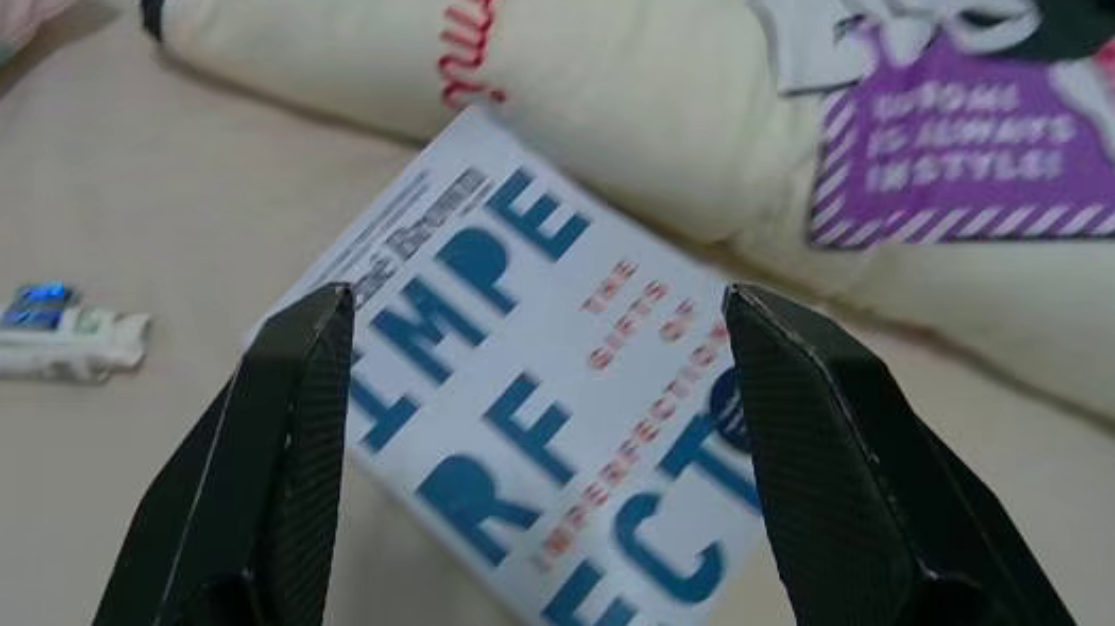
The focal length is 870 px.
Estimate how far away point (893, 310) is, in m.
0.358
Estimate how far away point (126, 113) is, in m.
0.424
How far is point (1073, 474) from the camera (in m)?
0.345
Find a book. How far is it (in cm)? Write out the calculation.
Pixel: (544, 391)
Edge pixels: (365, 212), (743, 560)
Span in the image = √((743 - 365)² + (560 - 212)²) = 514 px
Physical span ≈ 19.6 cm
Depth = focal length × physical span / span in the image = 870 × 19.6 / 514 = 33.2 cm
